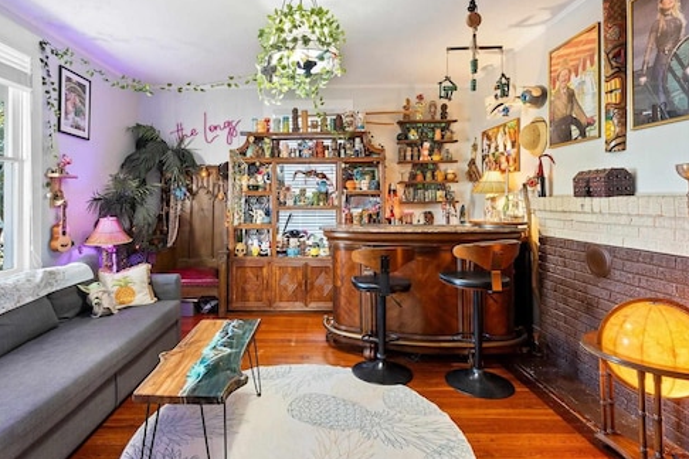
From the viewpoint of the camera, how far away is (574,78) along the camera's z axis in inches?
125

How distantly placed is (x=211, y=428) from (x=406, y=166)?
12.8ft

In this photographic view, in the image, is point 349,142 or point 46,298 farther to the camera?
point 349,142

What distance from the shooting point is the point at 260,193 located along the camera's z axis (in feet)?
15.6

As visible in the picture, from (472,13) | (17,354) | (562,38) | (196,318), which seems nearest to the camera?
(17,354)

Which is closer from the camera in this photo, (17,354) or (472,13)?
(17,354)

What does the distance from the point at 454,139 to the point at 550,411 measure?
333 centimetres

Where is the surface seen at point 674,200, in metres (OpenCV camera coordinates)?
(1.68, -0.16, 2.23)

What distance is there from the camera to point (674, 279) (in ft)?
7.76

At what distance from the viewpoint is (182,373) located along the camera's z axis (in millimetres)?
1955

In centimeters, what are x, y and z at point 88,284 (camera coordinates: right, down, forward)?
(-217, 46, 317)

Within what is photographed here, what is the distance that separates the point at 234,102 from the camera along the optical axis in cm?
505

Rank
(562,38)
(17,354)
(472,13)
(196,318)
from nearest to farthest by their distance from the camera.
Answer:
(17,354)
(472,13)
(562,38)
(196,318)

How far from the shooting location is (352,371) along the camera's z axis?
10.5 ft

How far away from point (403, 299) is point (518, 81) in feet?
7.98

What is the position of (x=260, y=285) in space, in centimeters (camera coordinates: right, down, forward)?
(-103, 66, 469)

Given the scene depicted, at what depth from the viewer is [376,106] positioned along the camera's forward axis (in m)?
5.22

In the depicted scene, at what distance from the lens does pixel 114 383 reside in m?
2.43

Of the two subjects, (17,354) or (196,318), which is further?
(196,318)

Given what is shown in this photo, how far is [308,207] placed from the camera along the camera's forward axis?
4841mm

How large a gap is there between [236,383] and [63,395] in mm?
871

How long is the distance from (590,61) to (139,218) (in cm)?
433

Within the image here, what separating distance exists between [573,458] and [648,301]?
0.93 metres
